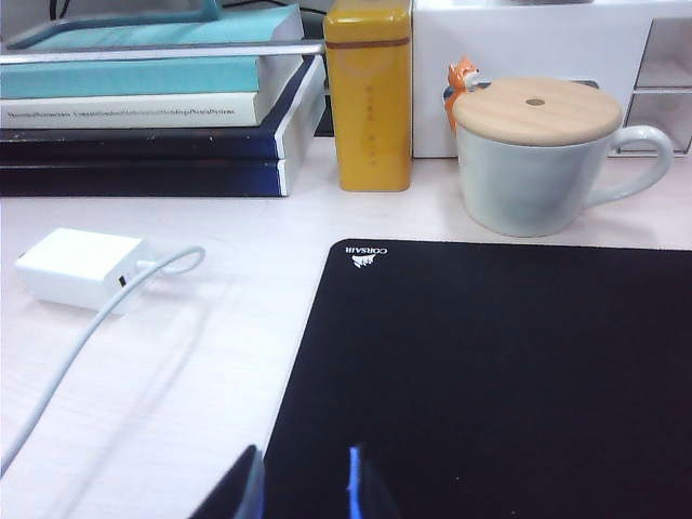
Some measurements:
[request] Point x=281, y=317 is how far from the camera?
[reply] 296 millimeters
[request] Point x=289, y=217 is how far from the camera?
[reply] 385 millimeters
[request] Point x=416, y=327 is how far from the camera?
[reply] 277 millimeters
